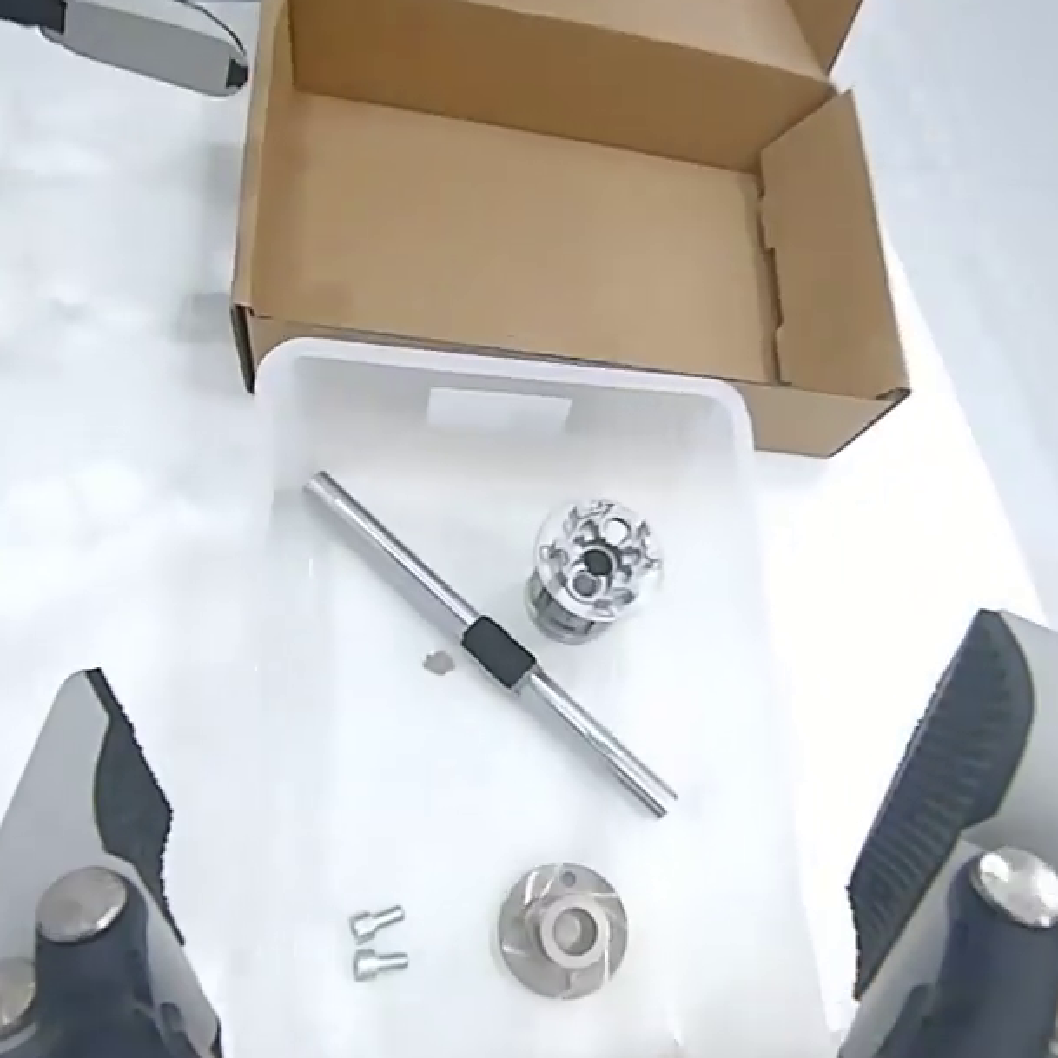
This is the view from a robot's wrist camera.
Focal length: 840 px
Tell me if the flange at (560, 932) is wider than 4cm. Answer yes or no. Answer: yes
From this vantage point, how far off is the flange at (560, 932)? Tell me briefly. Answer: 35.5cm from the camera.
